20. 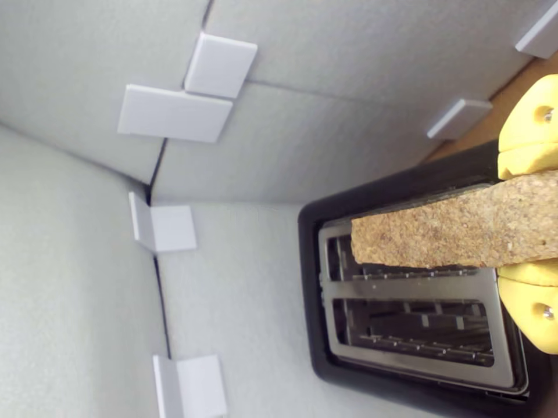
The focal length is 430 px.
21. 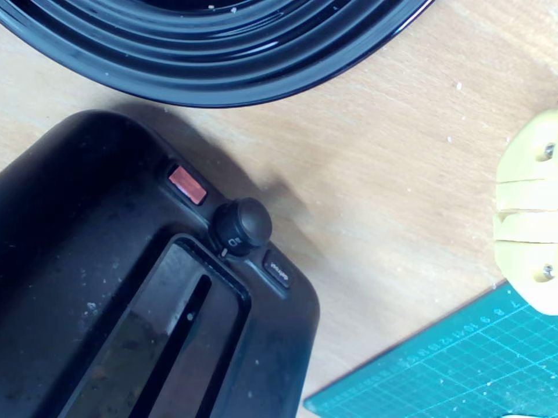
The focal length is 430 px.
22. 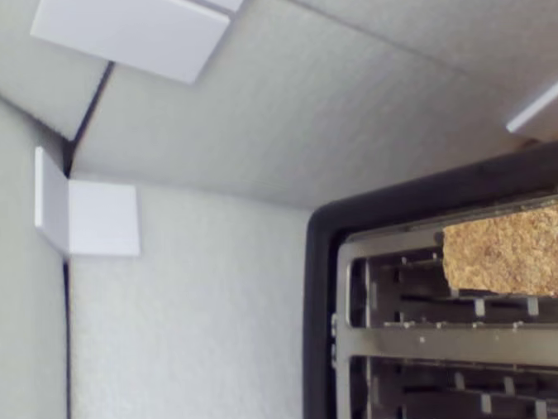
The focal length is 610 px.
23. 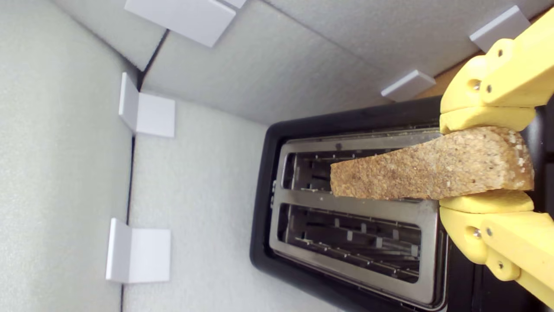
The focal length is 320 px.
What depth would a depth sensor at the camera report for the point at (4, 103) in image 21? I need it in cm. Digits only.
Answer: 37.6
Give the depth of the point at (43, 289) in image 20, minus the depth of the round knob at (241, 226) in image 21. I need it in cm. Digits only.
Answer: 11.1
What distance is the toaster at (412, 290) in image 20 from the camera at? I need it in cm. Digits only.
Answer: 40.9
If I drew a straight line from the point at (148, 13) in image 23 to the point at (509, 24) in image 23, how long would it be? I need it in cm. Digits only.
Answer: 50.5
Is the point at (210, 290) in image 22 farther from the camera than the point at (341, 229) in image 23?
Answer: yes
